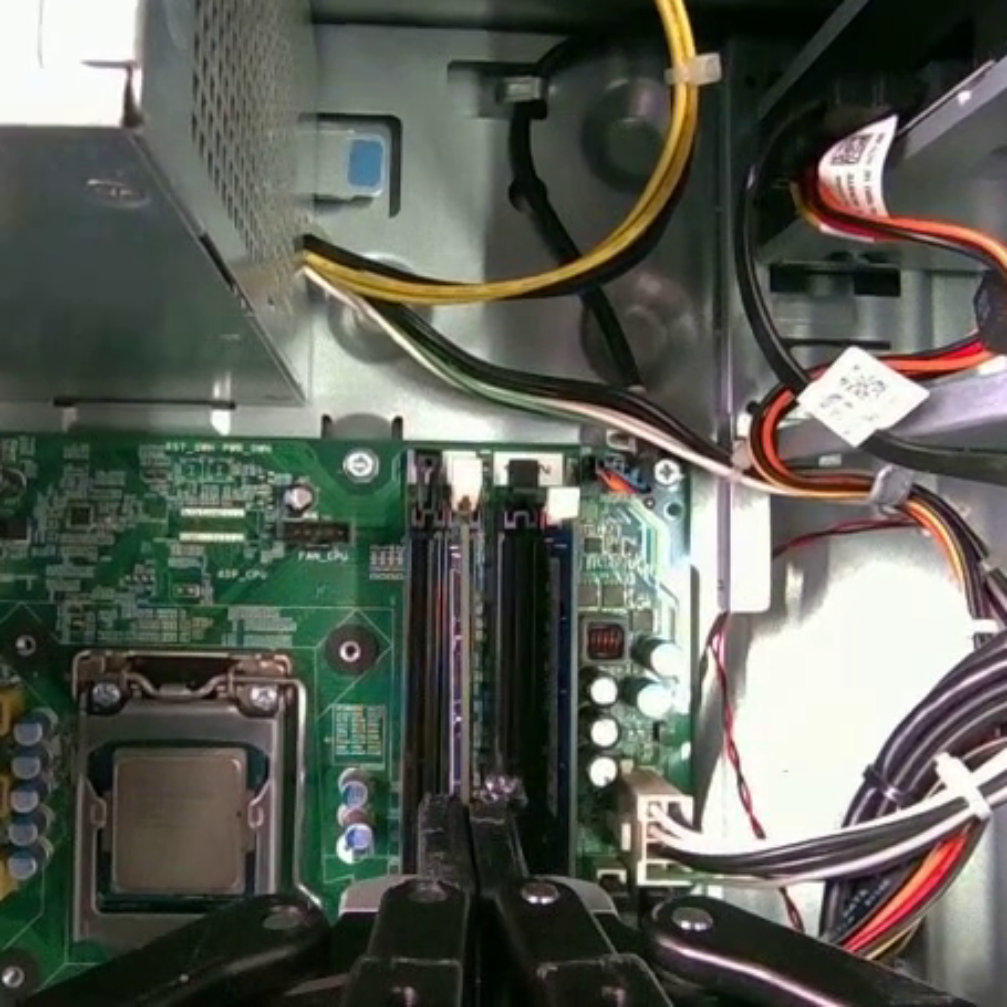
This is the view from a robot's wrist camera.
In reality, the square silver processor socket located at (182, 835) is 3.0 centimeters wide.
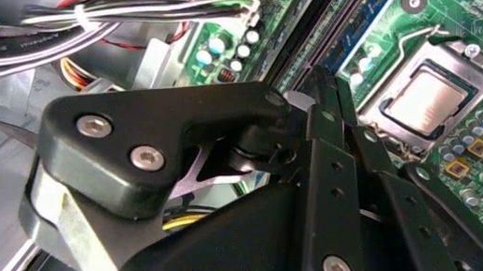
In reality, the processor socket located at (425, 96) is 5.7 centimeters wide.
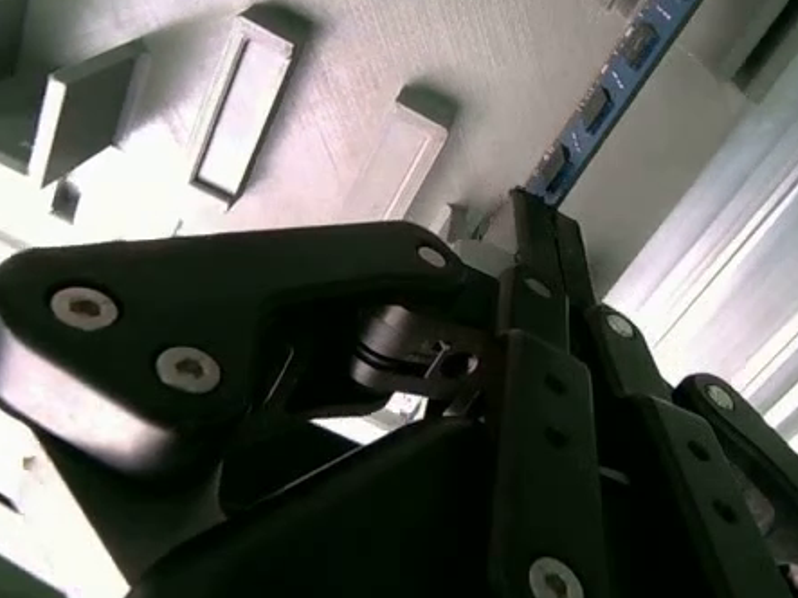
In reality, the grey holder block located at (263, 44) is 1.7 centimeters wide.
